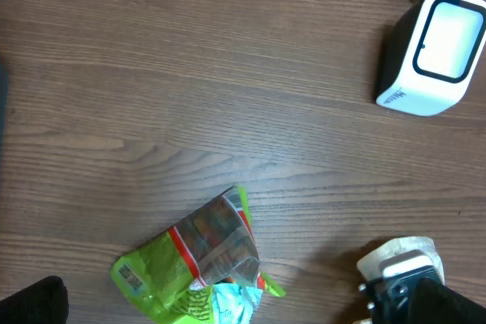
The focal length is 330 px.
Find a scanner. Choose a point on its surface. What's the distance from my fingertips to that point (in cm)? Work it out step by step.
Where the fingertips would meet: at (230, 296), depth ≈ 9.5 cm
Scanner: at (432, 55), depth ≈ 37.0 cm
Ahead = object depth − fingertip depth = 37.0 − 9.5 = 27.5 cm
Right of the fingertips ≈ 23.0 cm
Down from the fingertips ≈ -17.9 cm
Total distance = √(ahead² + right² + down²) = √(27.5² + 23.0² + (-17.9)²) = 40.1 cm
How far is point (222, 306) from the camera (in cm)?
33.9
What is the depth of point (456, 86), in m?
0.379
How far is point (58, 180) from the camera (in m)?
0.374
